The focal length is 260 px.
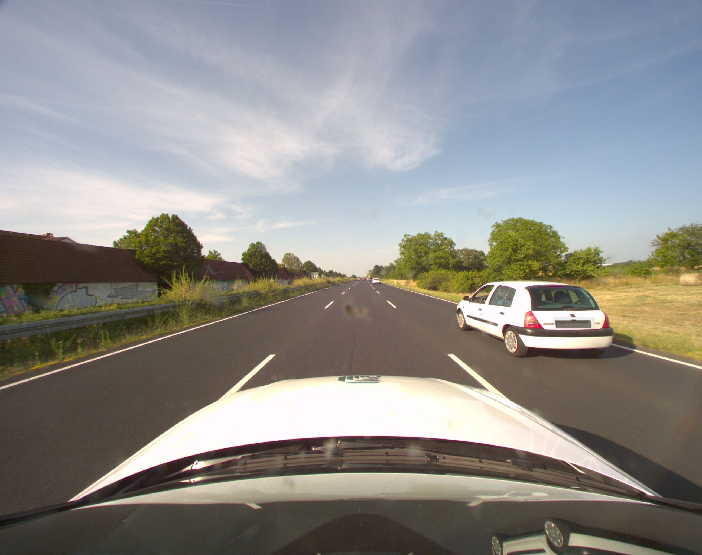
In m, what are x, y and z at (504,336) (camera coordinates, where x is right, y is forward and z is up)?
(2.97, 5.24, -1.20)

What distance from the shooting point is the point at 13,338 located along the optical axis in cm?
546

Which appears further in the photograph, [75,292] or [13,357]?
[75,292]

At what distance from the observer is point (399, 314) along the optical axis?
10.4 m

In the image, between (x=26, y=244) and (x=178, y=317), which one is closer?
(x=178, y=317)

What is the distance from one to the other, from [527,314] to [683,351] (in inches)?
127

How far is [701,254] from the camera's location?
45298mm

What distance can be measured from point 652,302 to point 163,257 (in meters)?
45.9

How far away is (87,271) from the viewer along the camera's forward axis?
26.0 m

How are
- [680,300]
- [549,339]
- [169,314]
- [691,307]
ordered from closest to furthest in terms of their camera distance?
[549,339]
[169,314]
[691,307]
[680,300]

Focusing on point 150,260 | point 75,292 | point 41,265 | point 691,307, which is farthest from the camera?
point 150,260

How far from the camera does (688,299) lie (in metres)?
16.9

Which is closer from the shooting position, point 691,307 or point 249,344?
point 249,344

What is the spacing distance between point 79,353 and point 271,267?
61588mm

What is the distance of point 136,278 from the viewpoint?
101 ft

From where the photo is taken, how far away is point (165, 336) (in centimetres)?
714

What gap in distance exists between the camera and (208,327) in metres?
8.49

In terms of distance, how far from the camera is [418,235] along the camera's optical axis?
43.3m

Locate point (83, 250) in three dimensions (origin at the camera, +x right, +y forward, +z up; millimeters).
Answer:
(-28551, 27469, 2656)

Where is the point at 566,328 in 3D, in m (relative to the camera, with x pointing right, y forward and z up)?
(3.09, 3.86, -0.76)

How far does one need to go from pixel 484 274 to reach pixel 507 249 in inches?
142

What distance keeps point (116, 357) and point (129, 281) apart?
1263 inches

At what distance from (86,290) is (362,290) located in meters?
27.3
